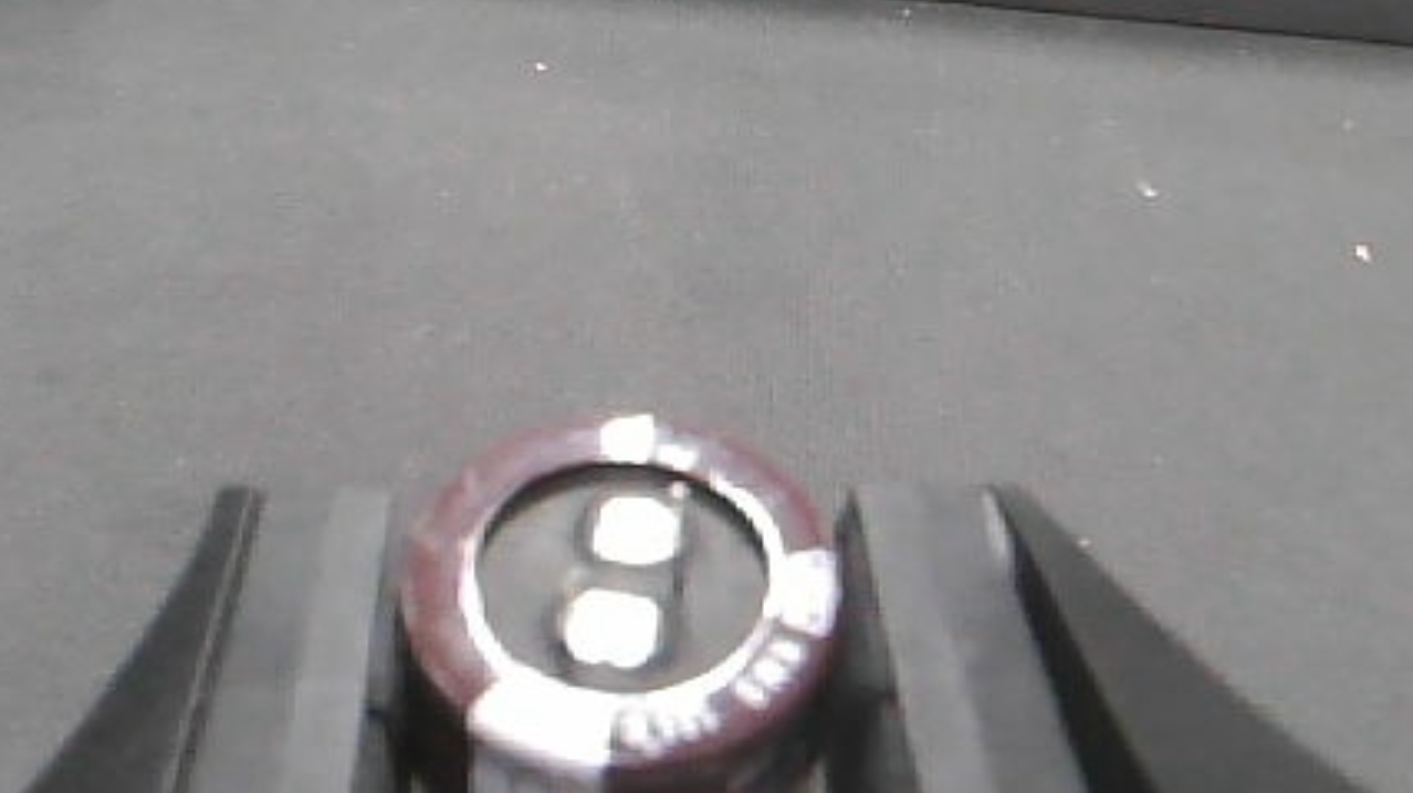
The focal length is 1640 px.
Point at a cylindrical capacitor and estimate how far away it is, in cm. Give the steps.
Location: (625, 582)
Edges: (416, 713), (814, 713)
Span in the image = 814 - 416 = 398 px
Physical span ≈ 2.3 cm
Distance from the camera = focal length · physical span / span in the image = 1640 · 2.3 / 398 = 9.5 cm
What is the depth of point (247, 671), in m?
0.093
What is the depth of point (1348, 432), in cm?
64.1
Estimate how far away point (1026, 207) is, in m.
0.759
